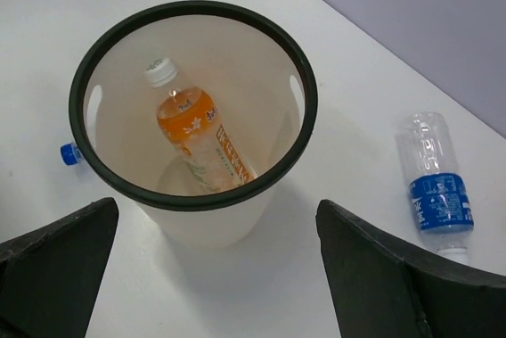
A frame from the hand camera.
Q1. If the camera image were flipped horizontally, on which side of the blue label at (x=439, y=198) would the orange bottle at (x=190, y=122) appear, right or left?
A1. right

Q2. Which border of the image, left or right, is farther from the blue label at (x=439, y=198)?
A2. left

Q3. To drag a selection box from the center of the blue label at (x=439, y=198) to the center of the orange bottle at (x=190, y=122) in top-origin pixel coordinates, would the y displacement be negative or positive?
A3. negative

